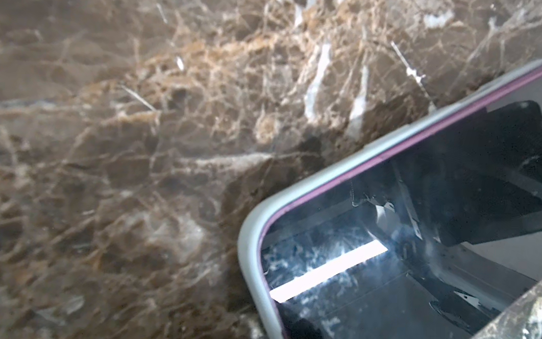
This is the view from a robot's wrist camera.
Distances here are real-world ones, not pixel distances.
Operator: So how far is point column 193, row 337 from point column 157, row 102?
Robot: The real-world distance between point column 193, row 337 and point column 157, row 102 is approximately 58mm.
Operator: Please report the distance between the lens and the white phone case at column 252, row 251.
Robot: The camera is separated from the white phone case at column 252, row 251 by 86mm.
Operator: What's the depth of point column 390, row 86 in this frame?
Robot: From the viewpoint of this photo, point column 390, row 86 is 117mm away.
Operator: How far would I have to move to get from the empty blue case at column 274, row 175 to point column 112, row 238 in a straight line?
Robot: I'd need a view that shows the empty blue case, and this one doesn't.
